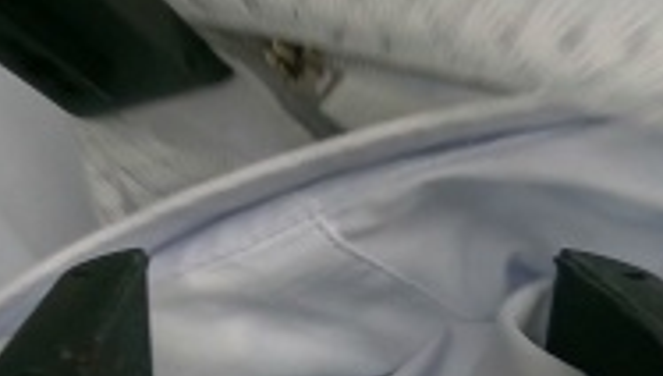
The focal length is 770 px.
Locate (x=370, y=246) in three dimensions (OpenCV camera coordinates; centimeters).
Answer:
(0.5, 0.8, 10.2)

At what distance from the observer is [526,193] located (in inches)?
4.09

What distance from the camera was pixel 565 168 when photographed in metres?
0.103

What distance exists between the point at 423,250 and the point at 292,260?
0.018m

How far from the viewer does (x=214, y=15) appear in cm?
12.0

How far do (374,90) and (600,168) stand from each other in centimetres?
3.1

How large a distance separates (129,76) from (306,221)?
3.6cm

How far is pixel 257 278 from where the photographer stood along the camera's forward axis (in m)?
0.103

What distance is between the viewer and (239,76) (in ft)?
0.413

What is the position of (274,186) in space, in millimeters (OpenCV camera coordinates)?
(-7, 0, 99)

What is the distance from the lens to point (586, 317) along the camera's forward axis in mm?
88

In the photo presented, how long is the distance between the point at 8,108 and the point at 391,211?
0.108m

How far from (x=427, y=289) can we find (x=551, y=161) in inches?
0.92

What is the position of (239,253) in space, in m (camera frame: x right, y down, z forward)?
(-0.012, 0.009, 0.101)

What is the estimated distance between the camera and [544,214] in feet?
0.343

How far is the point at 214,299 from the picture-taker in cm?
10.3

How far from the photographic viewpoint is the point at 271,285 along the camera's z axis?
10.3 cm
